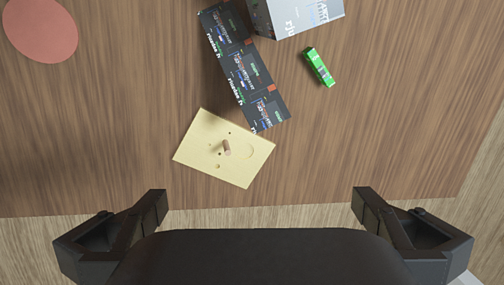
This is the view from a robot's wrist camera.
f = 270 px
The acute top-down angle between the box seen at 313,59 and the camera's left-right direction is 52°.
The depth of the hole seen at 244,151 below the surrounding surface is 0.4 cm.
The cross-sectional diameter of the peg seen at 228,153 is 1.1 cm.
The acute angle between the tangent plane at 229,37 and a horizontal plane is 40°.
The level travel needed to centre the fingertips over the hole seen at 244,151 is 12.8 cm.
